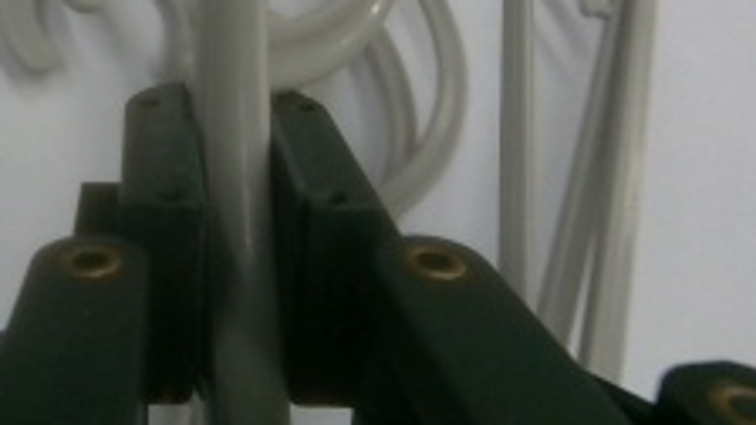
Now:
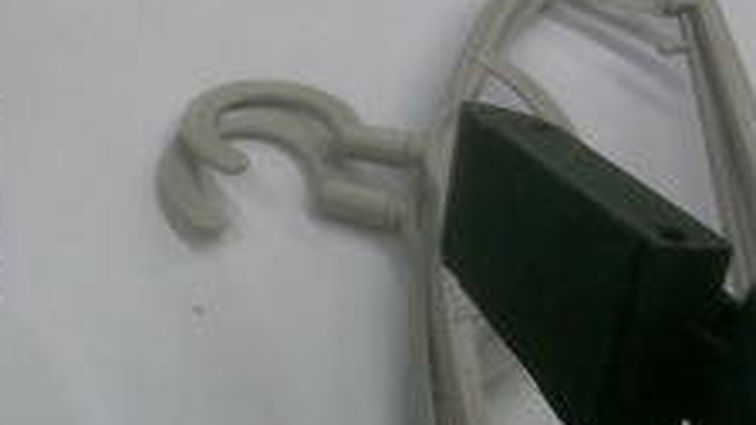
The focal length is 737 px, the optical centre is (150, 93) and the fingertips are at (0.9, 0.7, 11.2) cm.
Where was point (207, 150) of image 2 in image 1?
out of view
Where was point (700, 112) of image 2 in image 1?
[591, 86]
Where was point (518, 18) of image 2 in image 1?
out of view
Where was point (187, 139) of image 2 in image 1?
out of view
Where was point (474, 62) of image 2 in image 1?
out of view
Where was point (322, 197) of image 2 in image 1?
[175, 61]
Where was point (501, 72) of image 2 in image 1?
out of view
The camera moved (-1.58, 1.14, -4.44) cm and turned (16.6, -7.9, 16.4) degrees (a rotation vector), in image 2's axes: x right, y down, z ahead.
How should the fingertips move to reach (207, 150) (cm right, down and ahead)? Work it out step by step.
Match in image 1: out of view, so can't triangulate
Estimated depth ≈ 25.4 cm
Right of the camera = (x - centre x) · depth / focal length = (207 - 150) · 25.4 / 737 = 2.0 cm
Down from the camera = (y - centre y) · depth / focal length = (150 - 93) · 25.4 / 737 = 2.0 cm
Offset = (right, down, depth) - fingertips = (2.0, 2.0, 25.4) - (0.9, 0.7, 11.2) = (1.1, 1.3, 14.2) cm
Between the fingers? no
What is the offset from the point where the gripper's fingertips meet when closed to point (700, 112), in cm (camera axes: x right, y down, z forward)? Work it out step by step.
Match in image 1: (591, 86)
Lens distortion: small
Without the rotation = (591, 86) rotated by (-16.6, 7.9, -16.4) degrees = (759, 155)
Shift in x = 759 - 700 = 59 px
Pixels from centre = 759 - 150 = 609 px
Depth = (focal length · move right - pixels from centre · move ahead) / shift = (737 · (-1.58) - 609 · (-4.44)) / 59 = (-1164.46 - (-2703.96)) / 59 = 1539.5 / 59 = 26.1 cm
Right of the camera ≈ 19.7 cm
Down from the camera ≈ 0.7 cm
Offset = (right, down, depth) - fingertips = (19.7, 0.7, 26.1) - (0.9, 0.7, 11.2) = (18.8, 0.0, 14.9) cm
Between the fingers? no
